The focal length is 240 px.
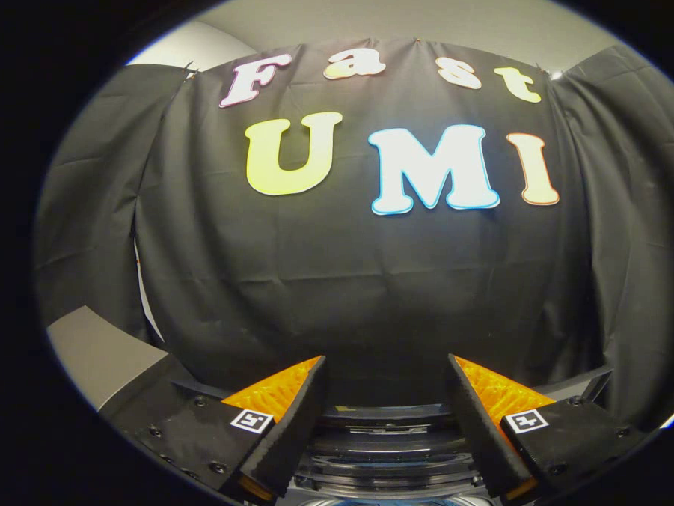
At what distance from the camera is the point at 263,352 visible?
0.746 metres

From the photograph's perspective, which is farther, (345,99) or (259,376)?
(259,376)

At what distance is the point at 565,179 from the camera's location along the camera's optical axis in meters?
0.523

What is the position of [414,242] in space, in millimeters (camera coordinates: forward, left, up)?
(616, -199, 34)

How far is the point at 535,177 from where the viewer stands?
0.540 m

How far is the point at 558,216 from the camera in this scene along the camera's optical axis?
535 mm

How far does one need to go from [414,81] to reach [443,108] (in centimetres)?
17.6

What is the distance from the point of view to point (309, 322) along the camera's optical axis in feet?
2.292

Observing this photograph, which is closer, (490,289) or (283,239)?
(490,289)

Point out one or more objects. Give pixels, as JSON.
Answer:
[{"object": "washing machine", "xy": [387, 464]}]

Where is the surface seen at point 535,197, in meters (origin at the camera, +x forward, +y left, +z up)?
(0.540, -0.577, 0.205)

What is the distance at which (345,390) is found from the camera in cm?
70.1

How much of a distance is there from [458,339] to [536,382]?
1.620 feet

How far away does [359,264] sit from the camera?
0.657 m

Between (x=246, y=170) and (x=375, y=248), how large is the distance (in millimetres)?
512

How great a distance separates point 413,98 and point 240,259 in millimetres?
795

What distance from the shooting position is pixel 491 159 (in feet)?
1.864
